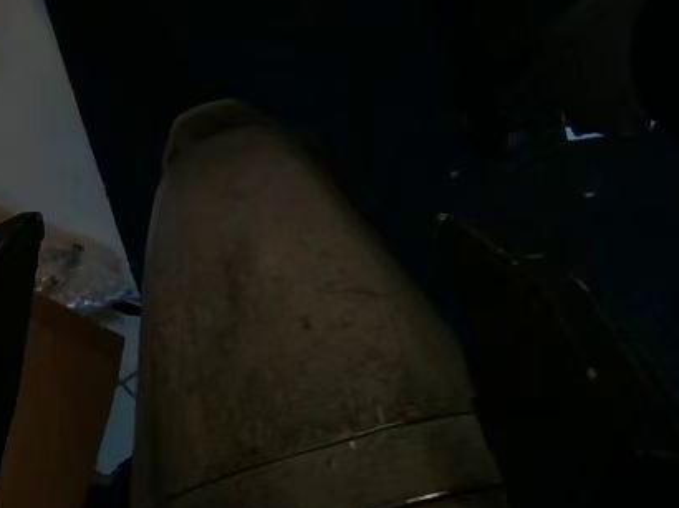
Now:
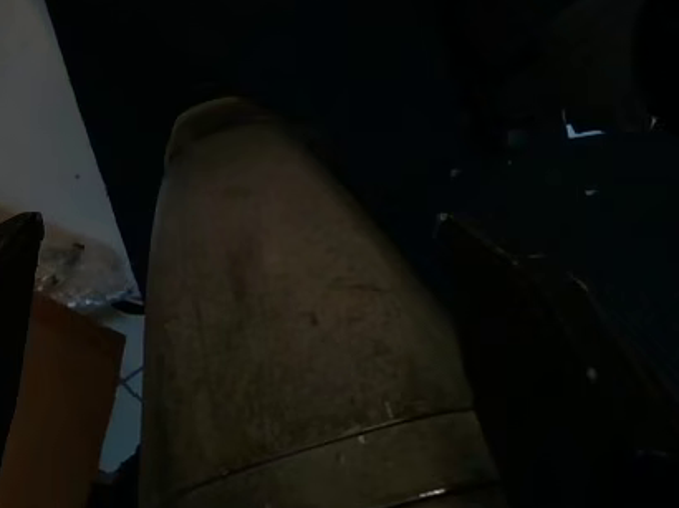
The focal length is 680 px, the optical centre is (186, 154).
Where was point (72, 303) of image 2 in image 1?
[71, 304]
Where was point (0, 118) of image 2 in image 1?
[0, 119]
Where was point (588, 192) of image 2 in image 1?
[587, 194]
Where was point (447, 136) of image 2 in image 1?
[447, 138]
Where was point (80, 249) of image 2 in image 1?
[79, 249]
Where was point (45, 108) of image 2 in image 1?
[44, 109]
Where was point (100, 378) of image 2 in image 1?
[98, 379]
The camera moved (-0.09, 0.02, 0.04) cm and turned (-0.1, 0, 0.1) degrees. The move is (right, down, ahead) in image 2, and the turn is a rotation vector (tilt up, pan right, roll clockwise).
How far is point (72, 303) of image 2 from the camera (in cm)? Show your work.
In image 1: (71, 304)
Lens distortion: small
Without the rotation = (71, 304) rotated by (0.1, 0, -0.1) degrees = (71, 303)
Shift in x = 71 - 72 = -1 px, too small to triangulate
Depth ~ 60.6 cm
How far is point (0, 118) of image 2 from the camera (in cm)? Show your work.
In image 1: (0, 119)
Lens distortion: small
Without the rotation = (0, 119) rotated by (0.1, 0, -0.1) degrees = (0, 118)
Shift in x = 0 - 0 = 0 px, too small to triangulate
Depth ~ 64.1 cm
